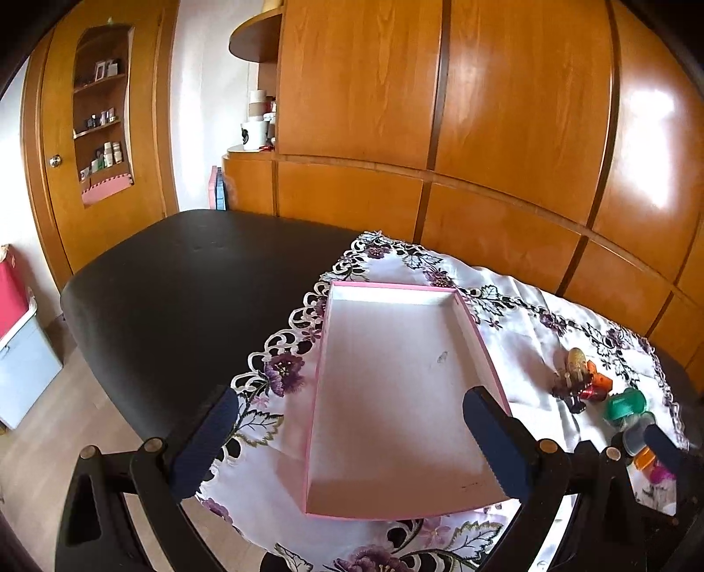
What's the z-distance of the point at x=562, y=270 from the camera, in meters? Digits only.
0.484
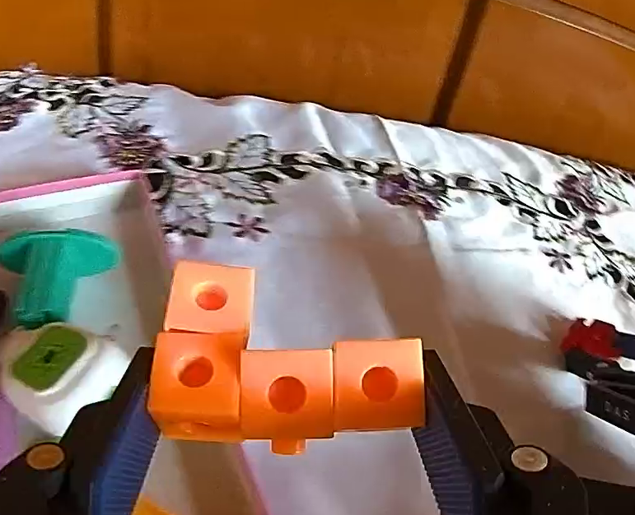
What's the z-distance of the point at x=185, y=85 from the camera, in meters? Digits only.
0.514
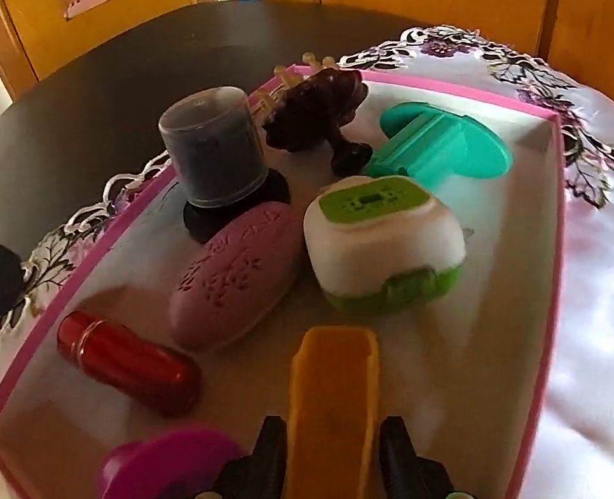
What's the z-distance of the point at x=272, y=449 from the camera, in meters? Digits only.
0.093
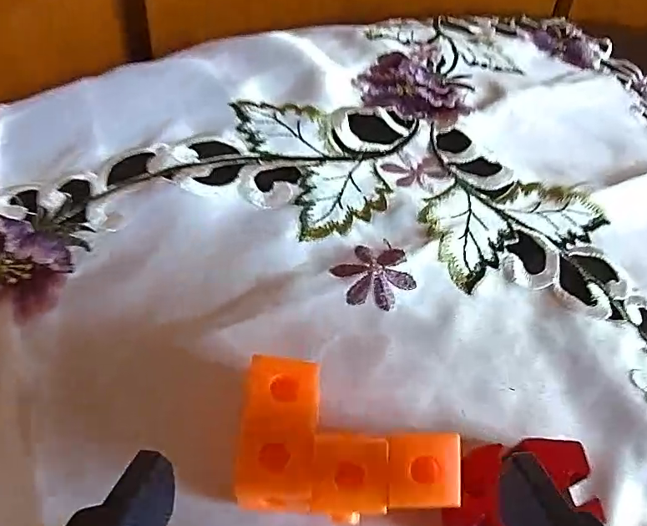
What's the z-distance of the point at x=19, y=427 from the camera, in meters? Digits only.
0.136
